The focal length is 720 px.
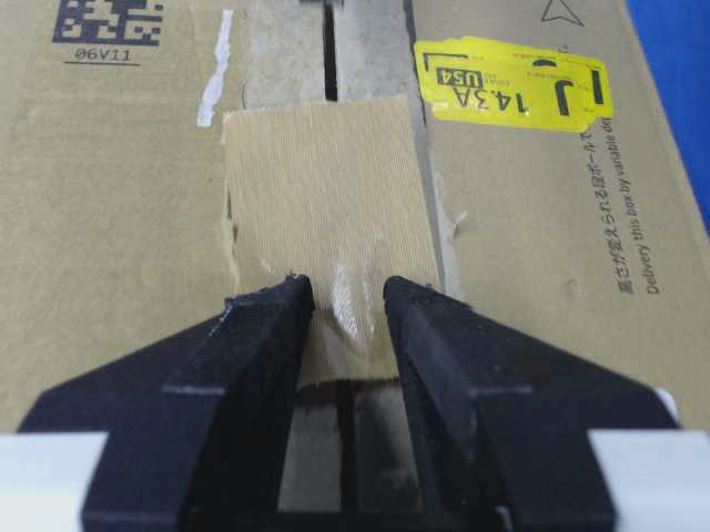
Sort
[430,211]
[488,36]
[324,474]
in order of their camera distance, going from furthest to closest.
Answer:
1. [488,36]
2. [430,211]
3. [324,474]

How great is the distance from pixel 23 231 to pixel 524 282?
0.13 m

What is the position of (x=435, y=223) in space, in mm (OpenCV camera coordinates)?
(22, -14, 188)

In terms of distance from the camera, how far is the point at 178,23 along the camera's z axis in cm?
21.1

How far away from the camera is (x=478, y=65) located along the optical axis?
216mm

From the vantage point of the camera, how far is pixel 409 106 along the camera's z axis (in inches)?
8.04

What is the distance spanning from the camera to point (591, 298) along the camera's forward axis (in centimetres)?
18.6

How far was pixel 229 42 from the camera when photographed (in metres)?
0.21

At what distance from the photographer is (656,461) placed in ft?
0.26

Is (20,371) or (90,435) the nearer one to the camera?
(90,435)

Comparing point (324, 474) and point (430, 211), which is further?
point (430, 211)

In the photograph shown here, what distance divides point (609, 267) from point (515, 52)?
0.08 meters

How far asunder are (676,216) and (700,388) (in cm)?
5.1

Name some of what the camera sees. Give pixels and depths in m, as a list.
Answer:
- tape [324, 188]: 0.188 m

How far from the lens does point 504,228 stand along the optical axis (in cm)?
19.2

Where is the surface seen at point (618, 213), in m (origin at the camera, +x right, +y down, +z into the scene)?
(0.075, -0.017, 0.200)

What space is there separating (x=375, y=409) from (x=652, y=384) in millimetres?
69

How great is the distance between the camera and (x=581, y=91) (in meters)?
0.22
